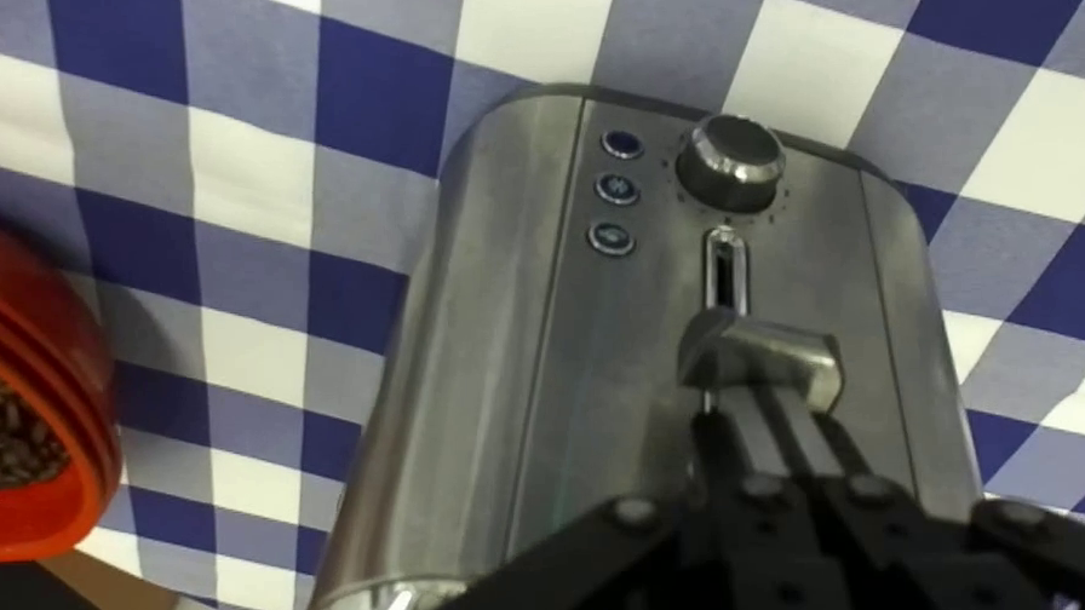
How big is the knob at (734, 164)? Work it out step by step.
True size ≈ 2.7 cm
Edge pixels: (682, 147), (780, 179)
Apparent size = √((780 − 682)² + (179 − 147)²) = 103 px
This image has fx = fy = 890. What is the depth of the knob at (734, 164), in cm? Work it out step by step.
Distance from the camera = focal length × true size / apparent size = 890 × 2.7 / 103 = 23.3 cm
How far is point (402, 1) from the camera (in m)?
0.257
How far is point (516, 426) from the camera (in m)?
0.176
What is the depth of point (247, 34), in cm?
26.8
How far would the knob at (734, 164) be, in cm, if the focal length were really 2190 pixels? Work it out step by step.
Distance from the camera = focal length × true size / apparent size = 2190 × 2.7 / 103 = 57.4 cm
